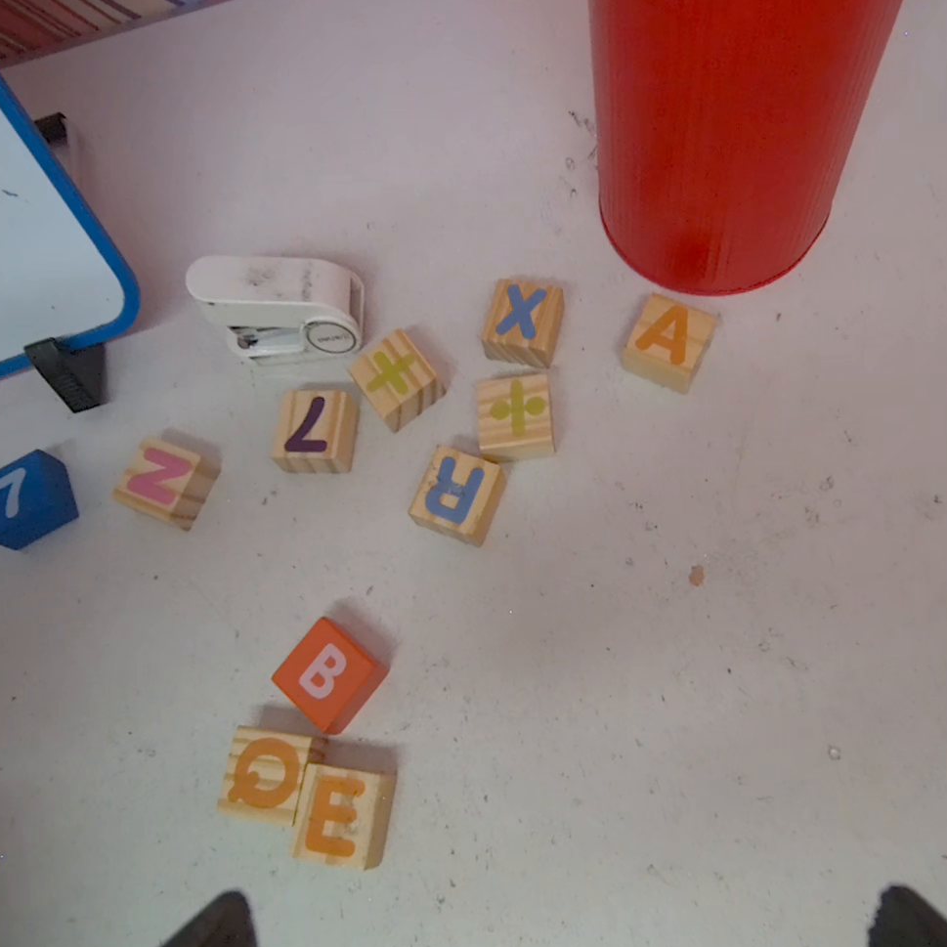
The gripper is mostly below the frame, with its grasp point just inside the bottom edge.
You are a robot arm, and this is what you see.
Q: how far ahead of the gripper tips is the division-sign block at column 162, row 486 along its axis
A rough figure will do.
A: 20 cm.
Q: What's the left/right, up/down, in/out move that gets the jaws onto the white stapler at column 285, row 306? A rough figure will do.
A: Left 12 cm, then up 5 cm, then forward 23 cm.
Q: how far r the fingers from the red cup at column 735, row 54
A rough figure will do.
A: 23 cm.
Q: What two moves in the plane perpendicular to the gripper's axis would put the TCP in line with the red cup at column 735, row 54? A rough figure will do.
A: Right 5 cm, then up 13 cm.
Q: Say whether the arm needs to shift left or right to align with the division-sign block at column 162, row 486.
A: Left.
